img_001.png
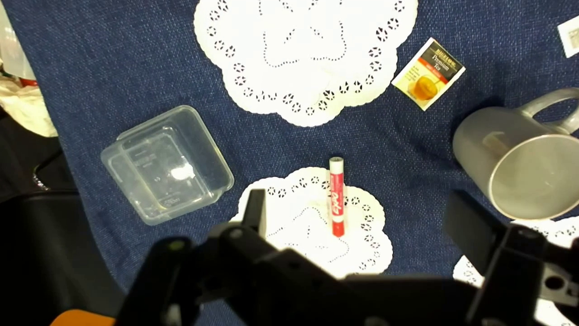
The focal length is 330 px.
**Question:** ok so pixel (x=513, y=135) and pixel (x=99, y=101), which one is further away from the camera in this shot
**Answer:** pixel (x=99, y=101)

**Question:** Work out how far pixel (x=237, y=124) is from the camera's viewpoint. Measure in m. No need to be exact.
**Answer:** 0.44

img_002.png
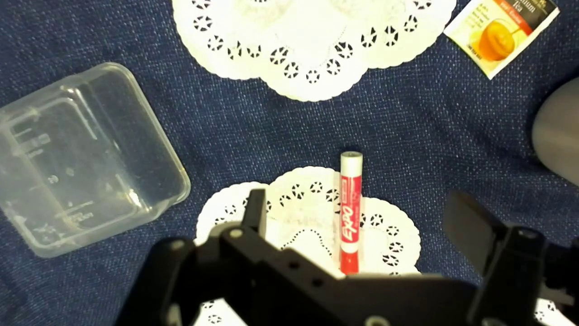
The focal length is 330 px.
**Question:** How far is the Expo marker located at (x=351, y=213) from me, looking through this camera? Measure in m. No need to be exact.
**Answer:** 0.29

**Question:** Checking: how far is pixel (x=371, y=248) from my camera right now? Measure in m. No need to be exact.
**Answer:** 0.32

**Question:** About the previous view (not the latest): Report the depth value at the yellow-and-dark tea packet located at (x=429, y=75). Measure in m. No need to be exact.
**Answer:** 0.39

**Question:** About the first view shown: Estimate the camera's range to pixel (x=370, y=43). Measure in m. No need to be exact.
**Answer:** 0.38

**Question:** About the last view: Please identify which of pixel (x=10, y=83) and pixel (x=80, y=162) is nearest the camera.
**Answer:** pixel (x=80, y=162)

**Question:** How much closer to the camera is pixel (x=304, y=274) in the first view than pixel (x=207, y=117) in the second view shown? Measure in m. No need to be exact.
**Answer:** 0.20

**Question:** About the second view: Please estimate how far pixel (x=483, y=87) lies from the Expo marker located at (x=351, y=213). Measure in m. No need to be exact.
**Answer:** 0.15

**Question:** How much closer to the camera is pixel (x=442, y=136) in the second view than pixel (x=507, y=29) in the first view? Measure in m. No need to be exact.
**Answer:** 0.09

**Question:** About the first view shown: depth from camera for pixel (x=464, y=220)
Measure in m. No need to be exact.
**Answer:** 0.14

